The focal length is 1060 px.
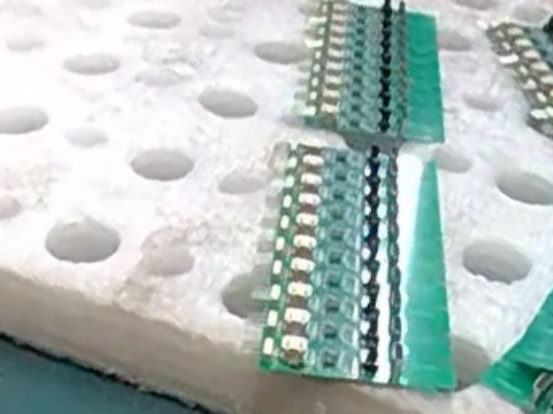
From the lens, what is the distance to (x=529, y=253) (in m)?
0.398

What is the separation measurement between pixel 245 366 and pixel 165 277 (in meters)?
0.049

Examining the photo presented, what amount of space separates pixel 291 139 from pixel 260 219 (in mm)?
57

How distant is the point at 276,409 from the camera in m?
0.348

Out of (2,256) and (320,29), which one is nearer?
(2,256)

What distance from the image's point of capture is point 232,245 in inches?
15.24

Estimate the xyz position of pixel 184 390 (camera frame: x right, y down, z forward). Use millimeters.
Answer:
(-31, 63, 363)

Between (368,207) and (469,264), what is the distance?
0.046 m

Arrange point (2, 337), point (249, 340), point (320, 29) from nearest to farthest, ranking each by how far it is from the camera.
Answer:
1. point (249, 340)
2. point (2, 337)
3. point (320, 29)

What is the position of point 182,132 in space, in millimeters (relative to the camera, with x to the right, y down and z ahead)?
(-40, -32, 457)

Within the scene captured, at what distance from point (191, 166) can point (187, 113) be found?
0.140ft

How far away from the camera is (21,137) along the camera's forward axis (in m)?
0.444

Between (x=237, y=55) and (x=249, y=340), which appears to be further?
(x=237, y=55)

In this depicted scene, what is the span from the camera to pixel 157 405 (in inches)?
14.54

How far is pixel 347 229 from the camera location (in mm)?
395

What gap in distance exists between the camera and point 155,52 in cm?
51.7

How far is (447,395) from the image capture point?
0.330 m

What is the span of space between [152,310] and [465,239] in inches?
4.94

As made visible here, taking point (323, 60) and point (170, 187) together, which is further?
point (323, 60)

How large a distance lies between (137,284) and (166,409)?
0.146 feet

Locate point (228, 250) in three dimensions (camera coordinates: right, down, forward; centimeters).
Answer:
(-1.7, 1.6, 38.4)

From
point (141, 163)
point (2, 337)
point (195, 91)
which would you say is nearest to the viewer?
point (2, 337)

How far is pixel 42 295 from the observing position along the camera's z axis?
0.371 meters
